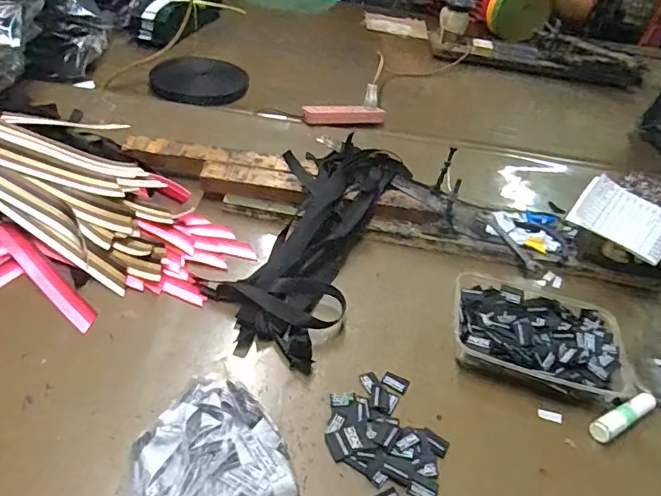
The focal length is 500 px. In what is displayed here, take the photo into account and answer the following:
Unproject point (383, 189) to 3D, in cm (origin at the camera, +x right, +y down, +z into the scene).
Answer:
(6.9, -7.7, 65.8)

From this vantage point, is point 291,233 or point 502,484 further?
point 291,233

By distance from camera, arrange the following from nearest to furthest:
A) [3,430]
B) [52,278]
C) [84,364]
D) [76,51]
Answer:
[3,430], [84,364], [52,278], [76,51]

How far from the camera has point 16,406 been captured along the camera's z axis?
411mm

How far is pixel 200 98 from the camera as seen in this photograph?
36.17 inches

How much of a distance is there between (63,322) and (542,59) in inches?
49.04

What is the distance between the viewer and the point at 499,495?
1.398 ft

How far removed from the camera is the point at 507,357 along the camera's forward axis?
50.0 cm

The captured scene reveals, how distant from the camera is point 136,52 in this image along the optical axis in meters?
1.03

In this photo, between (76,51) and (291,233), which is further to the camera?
(76,51)

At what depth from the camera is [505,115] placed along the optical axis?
4.457 feet

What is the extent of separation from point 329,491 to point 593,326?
1.097ft

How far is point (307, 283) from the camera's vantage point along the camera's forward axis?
56.9 centimetres

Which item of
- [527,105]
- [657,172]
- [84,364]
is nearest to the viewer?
[84,364]

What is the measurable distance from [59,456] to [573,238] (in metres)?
0.64

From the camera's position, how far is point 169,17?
3.386 ft

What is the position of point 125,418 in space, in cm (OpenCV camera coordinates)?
(-17.7, 14.7, 42.4)

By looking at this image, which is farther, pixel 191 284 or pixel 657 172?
pixel 657 172

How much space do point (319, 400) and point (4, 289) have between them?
339 millimetres

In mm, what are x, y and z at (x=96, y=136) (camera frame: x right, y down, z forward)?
(-303, -144, 635)

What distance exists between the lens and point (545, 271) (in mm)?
645

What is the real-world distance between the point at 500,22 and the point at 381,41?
0.38m

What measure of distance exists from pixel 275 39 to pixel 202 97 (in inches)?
15.86
